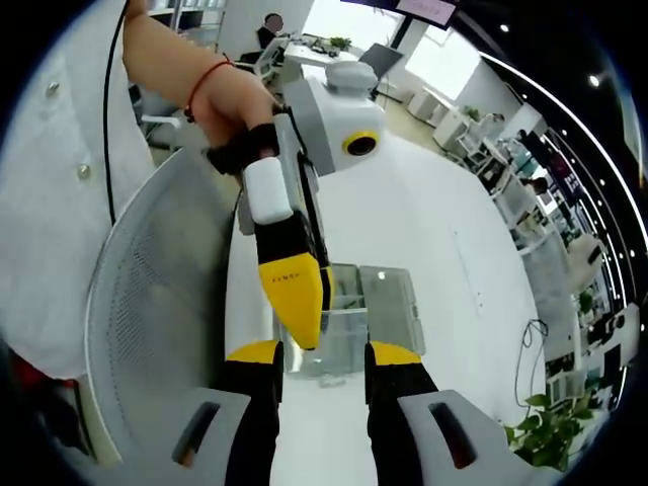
1. Measured from the camera, is the spot at pixel (381, 208) farther than the spot at pixel (196, 319)? (Y/N)
Y
2. Estimate the real-world distance between the spot at pixel (226, 252) and the spot at pixel (196, 319). Use millimetres.
127
3. From the camera, how far is the spot at pixel (485, 287), in millimetres?
494
4. How far is it from the spot at pixel (409, 112) over to the spot at pixel (485, 287), in millimetres?
4671
